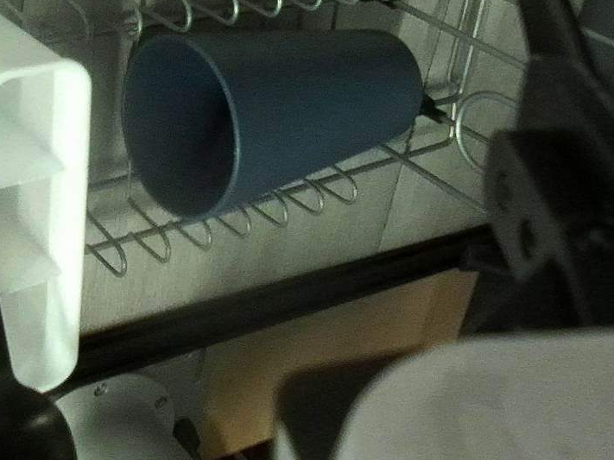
[request] If a vertical line is drawn on the image halfway between the black spoon at <20, 440> and the smooth cup at <250, 103>, is the smooth cup at <250, 103> to its left or right?
[reply] Right
[request] Working up from the photo's lower edge, would the smooth cup at <250, 103> be met later than the black spoon at <20, 440>?
[reply] Yes
[request] Which of the image's two halves, left or right, should you print if you want the black spoon at <20, 440> out of the print?
[reply] Right
